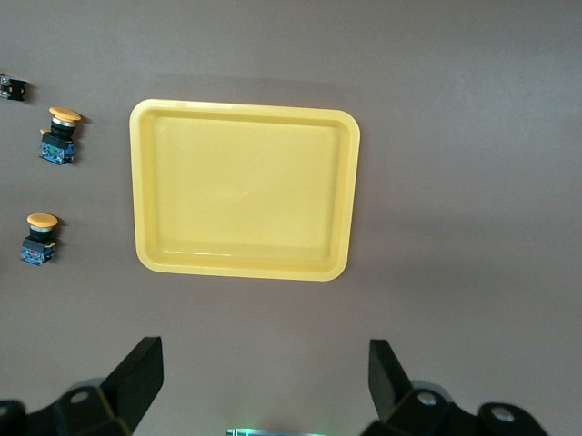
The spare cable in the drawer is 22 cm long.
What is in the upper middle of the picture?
A yellow tray
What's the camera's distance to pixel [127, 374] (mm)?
118 mm
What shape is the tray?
Rectangular
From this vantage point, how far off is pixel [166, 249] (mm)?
579 mm
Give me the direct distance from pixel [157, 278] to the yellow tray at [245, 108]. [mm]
317 mm
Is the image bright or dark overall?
Bright
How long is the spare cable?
The spare cable is 22 cm long.
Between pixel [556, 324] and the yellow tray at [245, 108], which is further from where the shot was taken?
Pixel [556, 324]
